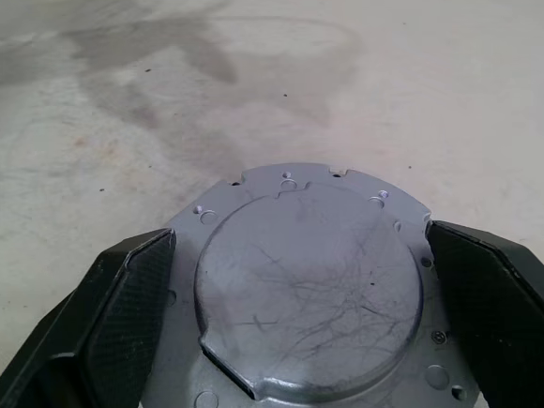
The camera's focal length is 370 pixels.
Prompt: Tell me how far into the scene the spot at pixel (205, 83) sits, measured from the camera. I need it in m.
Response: 0.228 m

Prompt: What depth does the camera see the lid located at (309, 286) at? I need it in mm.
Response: 90 mm

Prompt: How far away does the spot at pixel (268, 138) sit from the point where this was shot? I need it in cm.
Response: 19.2 cm

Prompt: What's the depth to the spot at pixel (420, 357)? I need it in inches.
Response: 3.1 in

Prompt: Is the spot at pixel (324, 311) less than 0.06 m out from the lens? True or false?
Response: false

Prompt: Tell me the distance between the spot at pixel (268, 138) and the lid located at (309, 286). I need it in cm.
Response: 11.7 cm

